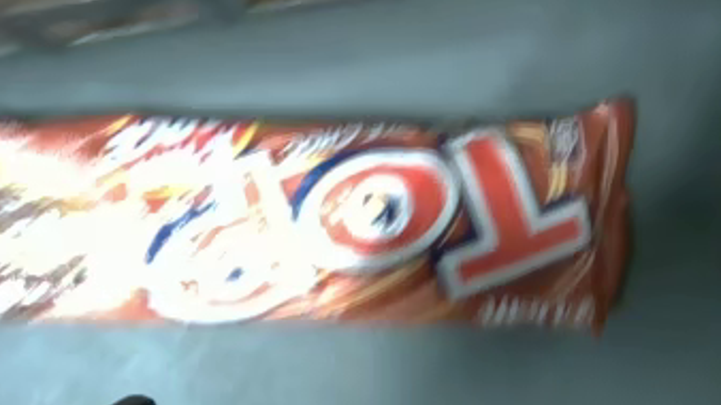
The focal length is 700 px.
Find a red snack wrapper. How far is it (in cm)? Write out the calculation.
Pixel: (126, 216)
Edges: (215, 119), (215, 321)
Size in pixels = 321 - 119 = 202 px
True size ≈ 4.3 cm
Distance = focal length × true size / size in pixels = 700 × 4.3 / 202 = 14.9 cm
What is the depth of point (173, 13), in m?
0.14
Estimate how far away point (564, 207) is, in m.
0.14
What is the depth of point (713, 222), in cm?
16.6
